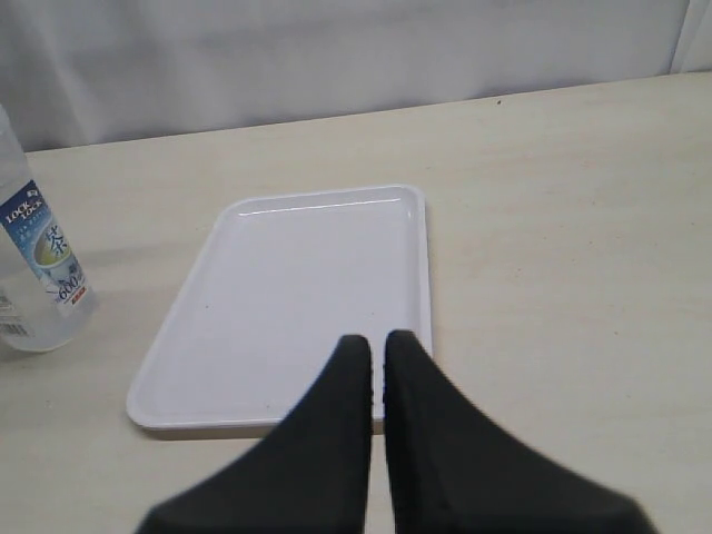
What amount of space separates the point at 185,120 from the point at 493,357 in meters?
0.548

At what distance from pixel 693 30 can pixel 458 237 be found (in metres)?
0.430

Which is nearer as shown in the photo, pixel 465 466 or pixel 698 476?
pixel 465 466

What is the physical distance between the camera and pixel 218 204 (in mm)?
569

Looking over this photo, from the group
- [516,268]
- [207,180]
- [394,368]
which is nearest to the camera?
[394,368]

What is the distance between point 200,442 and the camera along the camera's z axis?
13.09 inches

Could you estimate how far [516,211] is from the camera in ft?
1.591

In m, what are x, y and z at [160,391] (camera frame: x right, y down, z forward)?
(-0.129, 0.097, 0.367)

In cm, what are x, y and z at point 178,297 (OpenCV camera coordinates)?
(-13.7, 4.1, 42.9)

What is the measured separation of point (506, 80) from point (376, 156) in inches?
8.34

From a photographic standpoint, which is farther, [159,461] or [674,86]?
[674,86]

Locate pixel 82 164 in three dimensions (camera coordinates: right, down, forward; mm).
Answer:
(-344, -103, 701)

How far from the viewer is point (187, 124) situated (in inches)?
28.98

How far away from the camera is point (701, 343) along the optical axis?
0.342 metres

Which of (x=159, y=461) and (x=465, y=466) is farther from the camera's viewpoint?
(x=159, y=461)

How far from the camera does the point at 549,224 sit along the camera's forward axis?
0.463m

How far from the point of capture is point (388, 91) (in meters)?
0.700

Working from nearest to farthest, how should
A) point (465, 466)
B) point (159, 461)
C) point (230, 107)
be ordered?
1. point (465, 466)
2. point (159, 461)
3. point (230, 107)

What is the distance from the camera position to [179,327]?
1.349 feet

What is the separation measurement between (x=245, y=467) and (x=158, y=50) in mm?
698

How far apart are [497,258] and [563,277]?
0.051 m

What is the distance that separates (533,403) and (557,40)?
0.492 m

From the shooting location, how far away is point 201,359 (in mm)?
387
